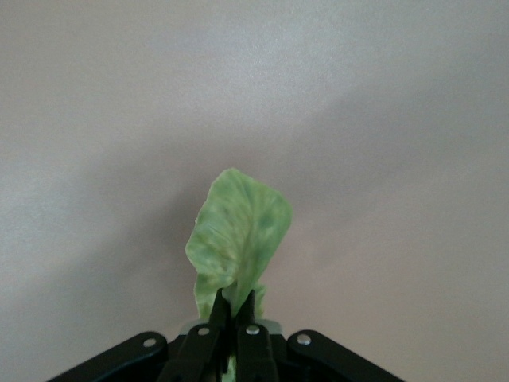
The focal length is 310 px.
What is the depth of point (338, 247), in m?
0.272
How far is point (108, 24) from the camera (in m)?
0.220
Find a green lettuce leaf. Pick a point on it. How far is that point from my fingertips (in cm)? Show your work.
Where the fingertips would meet: at (236, 304), depth: about 16.4 cm
Green lettuce leaf: at (244, 216), depth: about 15.2 cm
Forward = object depth - fingertip depth = 15.2 - 16.4 = -1.2 cm
Right of the fingertips: about 0.5 cm
Down from the fingertips: about -4.8 cm
Distance = sqrt(forward^2 + right^2 + down^2) = sqrt((-1.2)^2 + 0.5^2 + (-4.8)^2) = 5.0 cm
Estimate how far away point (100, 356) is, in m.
0.102
